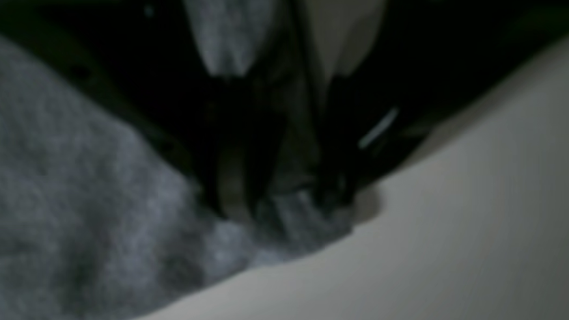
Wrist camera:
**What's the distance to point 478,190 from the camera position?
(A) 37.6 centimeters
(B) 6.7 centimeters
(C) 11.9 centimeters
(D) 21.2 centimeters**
C

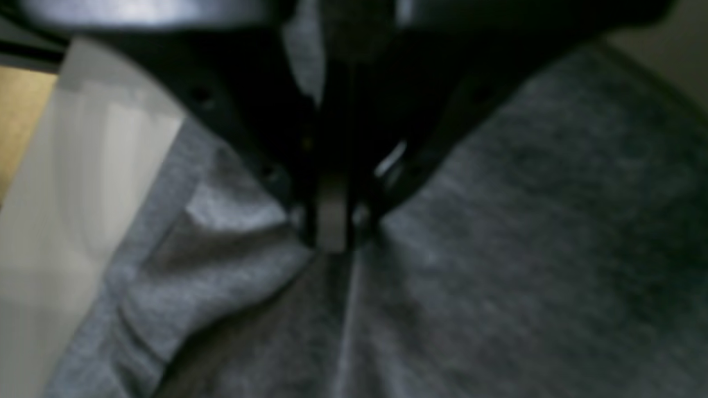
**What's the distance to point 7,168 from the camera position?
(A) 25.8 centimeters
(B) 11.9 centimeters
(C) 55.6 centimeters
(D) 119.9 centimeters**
D

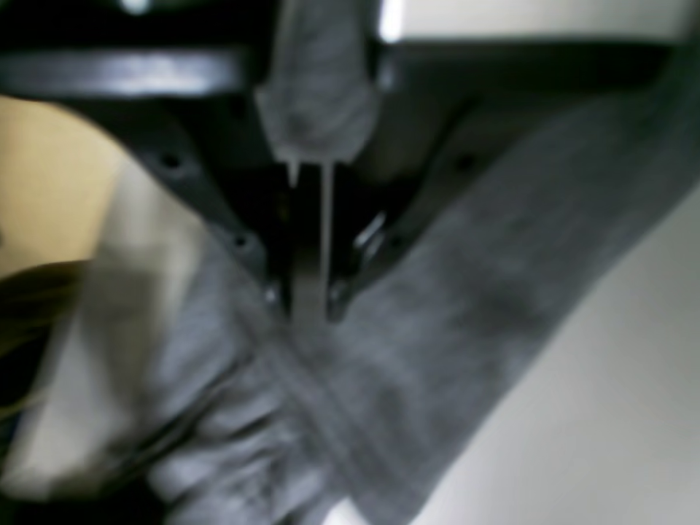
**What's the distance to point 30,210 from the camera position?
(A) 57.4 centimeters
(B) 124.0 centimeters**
B

